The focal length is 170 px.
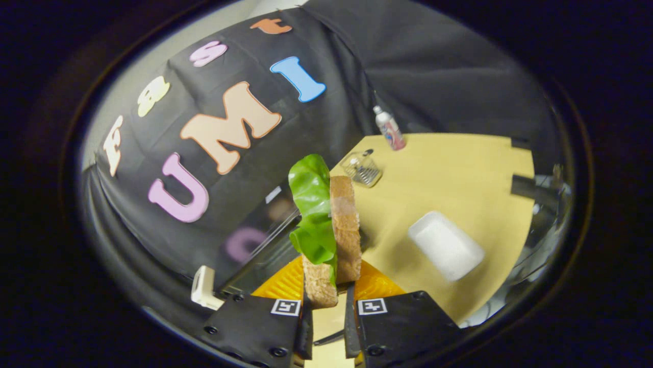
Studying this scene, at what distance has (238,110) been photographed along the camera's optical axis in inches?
20.75

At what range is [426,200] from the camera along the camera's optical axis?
1.169 ft

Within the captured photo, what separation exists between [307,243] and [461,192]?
389mm

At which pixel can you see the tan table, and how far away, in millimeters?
(459, 174), 341 millimeters

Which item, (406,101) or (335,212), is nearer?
(335,212)

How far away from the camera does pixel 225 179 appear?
583 mm

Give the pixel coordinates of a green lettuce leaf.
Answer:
[311,204]

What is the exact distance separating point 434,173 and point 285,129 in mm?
588

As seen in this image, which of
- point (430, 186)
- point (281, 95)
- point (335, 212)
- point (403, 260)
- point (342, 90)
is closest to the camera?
point (335, 212)

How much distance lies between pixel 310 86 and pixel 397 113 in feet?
1.765

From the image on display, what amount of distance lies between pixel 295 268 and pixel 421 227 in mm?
267

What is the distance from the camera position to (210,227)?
1.934 ft

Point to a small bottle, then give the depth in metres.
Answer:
[388, 129], 0.515 metres

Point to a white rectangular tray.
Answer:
[447, 246]

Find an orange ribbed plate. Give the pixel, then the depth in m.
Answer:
(379, 285), 0.085 m

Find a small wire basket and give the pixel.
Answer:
(362, 168)

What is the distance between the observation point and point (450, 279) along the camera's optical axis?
0.622 feet

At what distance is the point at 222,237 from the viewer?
624 millimetres

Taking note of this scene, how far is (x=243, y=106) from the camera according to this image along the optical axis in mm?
528

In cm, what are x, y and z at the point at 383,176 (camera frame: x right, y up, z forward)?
(17.1, 5.1, 51.2)

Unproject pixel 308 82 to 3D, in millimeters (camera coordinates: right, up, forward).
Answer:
(-99, 576, 616)

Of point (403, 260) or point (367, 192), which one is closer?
point (403, 260)

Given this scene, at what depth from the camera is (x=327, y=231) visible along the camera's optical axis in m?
0.100
